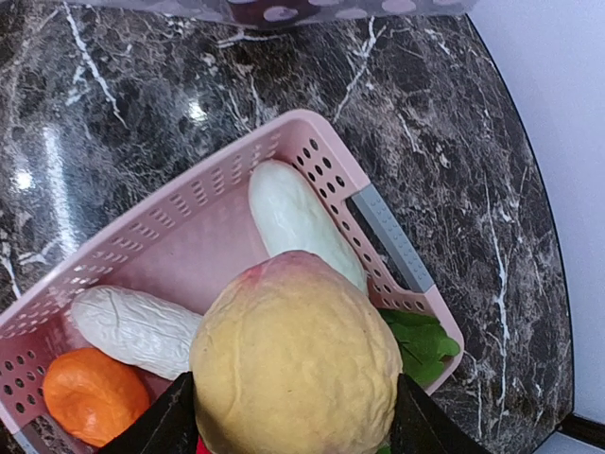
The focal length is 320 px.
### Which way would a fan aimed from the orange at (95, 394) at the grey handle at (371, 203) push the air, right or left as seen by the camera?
right

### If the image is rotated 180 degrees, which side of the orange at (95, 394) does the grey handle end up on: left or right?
left

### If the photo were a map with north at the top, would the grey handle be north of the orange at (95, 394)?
yes

